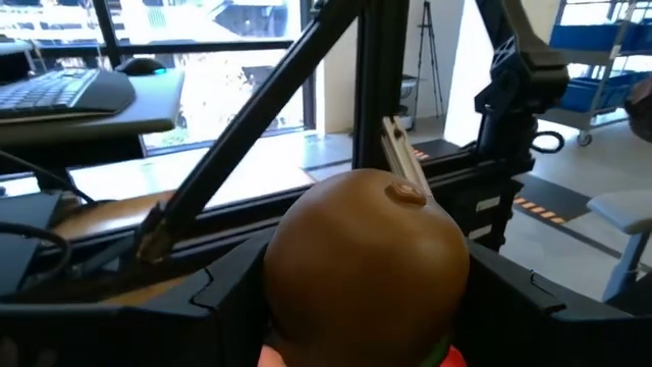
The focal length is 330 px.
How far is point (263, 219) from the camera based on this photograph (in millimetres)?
340

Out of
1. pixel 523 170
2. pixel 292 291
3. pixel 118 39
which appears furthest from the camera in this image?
pixel 118 39

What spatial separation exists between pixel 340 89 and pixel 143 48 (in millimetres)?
1702

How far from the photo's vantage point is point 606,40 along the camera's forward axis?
2.734 meters

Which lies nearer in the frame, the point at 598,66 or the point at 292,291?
the point at 292,291

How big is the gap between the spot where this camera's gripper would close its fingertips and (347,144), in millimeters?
2998

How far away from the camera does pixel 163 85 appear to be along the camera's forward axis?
70.9cm

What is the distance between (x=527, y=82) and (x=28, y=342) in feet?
1.576

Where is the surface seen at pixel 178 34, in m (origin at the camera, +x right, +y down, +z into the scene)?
(-1.208, -1.225, 2.628)

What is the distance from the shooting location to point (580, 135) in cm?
305.9

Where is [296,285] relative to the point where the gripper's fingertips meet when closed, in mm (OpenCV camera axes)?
(-18, 4, -33)

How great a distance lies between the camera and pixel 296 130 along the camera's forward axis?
3384 mm

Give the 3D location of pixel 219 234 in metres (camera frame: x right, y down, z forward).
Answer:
(-0.101, 0.044, 0.303)

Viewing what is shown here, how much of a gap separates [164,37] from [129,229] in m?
2.833

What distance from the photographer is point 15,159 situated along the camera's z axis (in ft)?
1.198

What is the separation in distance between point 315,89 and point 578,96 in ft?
8.029

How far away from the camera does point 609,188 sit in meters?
2.281

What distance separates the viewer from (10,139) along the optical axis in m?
0.395

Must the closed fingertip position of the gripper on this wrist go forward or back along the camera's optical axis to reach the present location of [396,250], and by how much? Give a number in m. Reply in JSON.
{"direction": "back", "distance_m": 0.037}

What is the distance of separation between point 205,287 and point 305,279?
0.072 feet

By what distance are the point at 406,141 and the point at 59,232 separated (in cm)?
34.2

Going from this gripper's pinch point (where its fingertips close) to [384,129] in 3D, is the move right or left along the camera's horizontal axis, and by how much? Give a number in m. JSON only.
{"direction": "right", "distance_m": 0.044}

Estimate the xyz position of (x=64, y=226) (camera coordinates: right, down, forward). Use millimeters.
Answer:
(-260, 39, 321)

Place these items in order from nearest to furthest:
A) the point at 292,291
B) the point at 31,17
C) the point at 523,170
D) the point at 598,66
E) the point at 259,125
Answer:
the point at 292,291, the point at 259,125, the point at 523,170, the point at 31,17, the point at 598,66

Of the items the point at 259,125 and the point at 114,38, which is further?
the point at 114,38

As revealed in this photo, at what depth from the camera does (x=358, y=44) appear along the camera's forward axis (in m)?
0.291

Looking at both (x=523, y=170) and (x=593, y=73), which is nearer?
(x=523, y=170)
